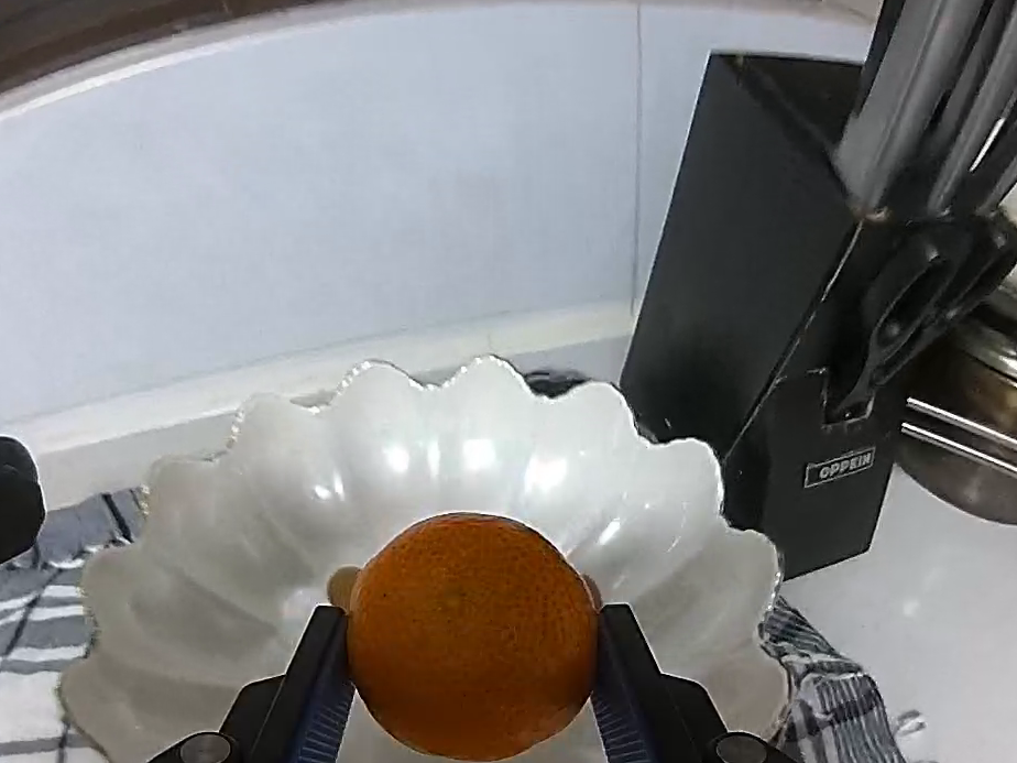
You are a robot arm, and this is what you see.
Measuring horizontal pixel position from the image's left edge, is the black knife block at [764, 265] farther from that edge than the round orange at [470, 638]? Yes
Which statement about distance from the camera is true: the round orange at [470, 638] is nearer or the black knife block at [764, 265] is nearer? The round orange is nearer
Moving at the same steady speed straight from the camera, which could the gripper reach first, the round orange at [470, 638] or the black knife block at [764, 265]? The round orange
A person faces the camera. To push the black knife block at [764, 265] toward the round orange at [470, 638], which way should they slide it, their left or right? Right
Sliding a ruler held flat across the picture from its bottom edge upward, which of the black knife block at [764, 265] or the round orange at [470, 638] does the ruler reach first? The round orange
